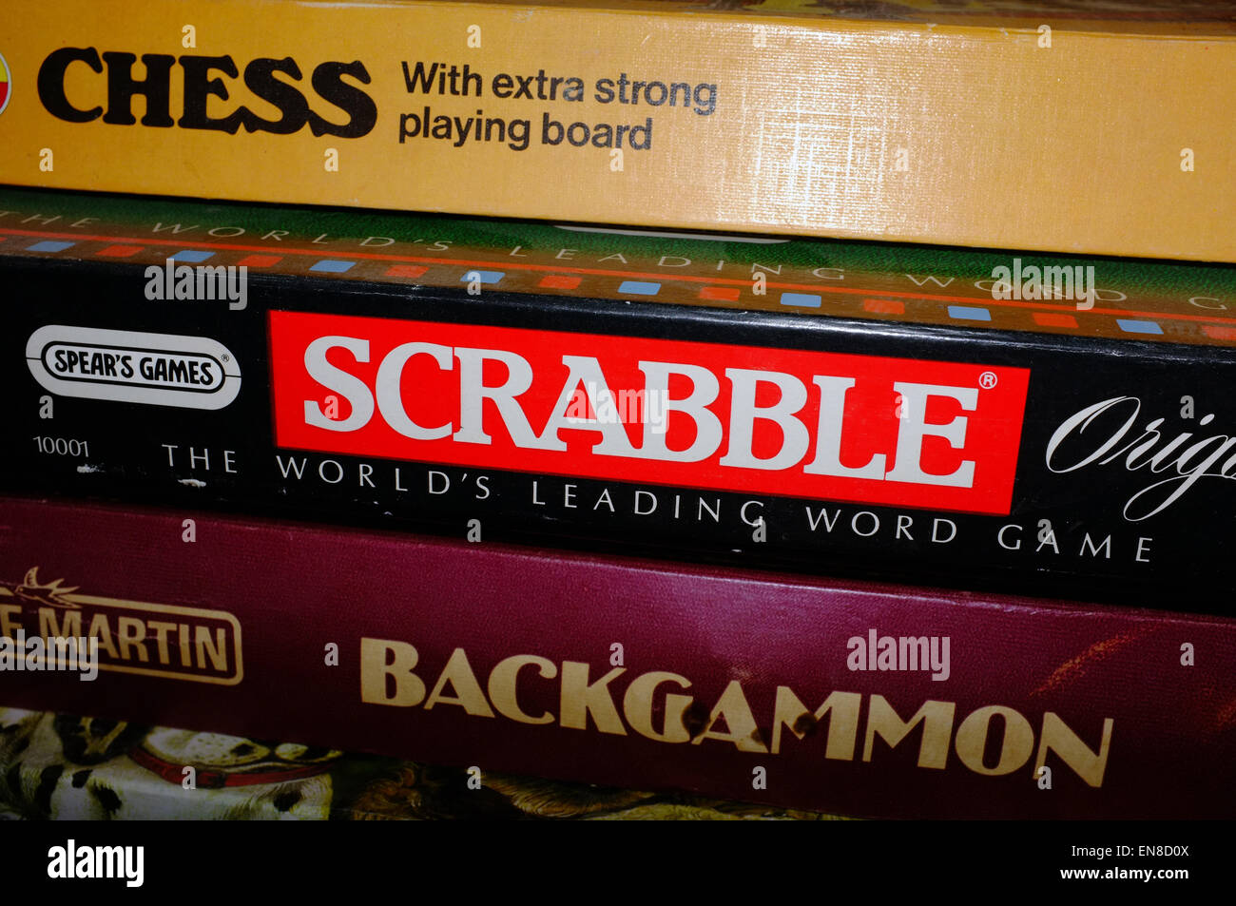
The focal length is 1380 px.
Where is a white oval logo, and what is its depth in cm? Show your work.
Position in the image: (132, 366)
Edges: (26, 354), (239, 378)
Size in the image = sqrt((239 - 26)**2 + (378 - 354)**2) = 214 px
Physical size ~ 3.5 cm
Distance from the camera = focal length * physical size / size in the image = 1380 * 3.5 / 214 = 22.6 cm
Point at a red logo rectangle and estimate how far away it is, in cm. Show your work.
Position in the image: (653, 411)
Edges: (276, 379), (1017, 441)
Size in the image = sqrt((1017 - 276)**2 + (441 - 379)**2) = 744 px
Physical size ~ 11.7 cm
Distance from the camera = focal length * physical size / size in the image = 1380 * 11.7 / 744 = 21.7 cm
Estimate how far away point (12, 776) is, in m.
0.240
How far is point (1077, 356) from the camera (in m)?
0.202
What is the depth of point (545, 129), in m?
0.222
